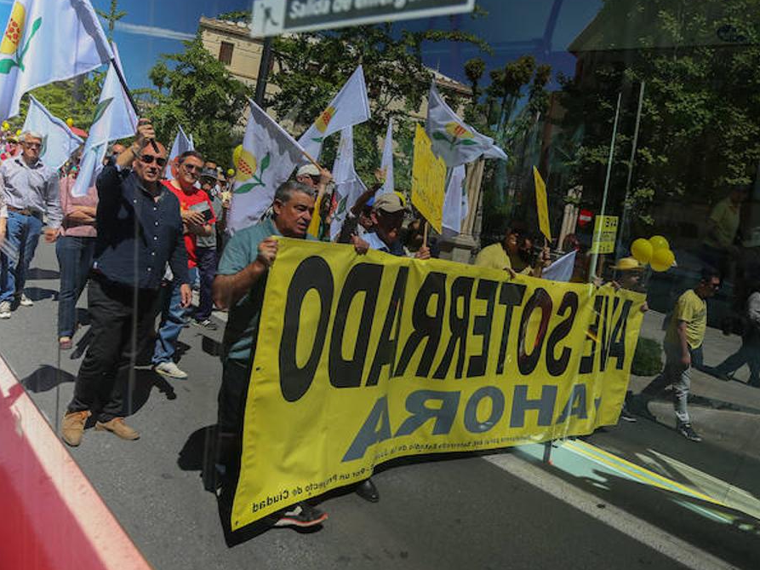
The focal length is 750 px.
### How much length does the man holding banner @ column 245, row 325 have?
1.84 metres

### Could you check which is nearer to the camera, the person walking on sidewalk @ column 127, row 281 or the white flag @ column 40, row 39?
the person walking on sidewalk

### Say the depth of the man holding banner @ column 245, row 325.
3.93 metres

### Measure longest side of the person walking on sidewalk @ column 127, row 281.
1.59 metres

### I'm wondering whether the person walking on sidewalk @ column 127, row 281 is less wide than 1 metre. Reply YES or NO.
YES

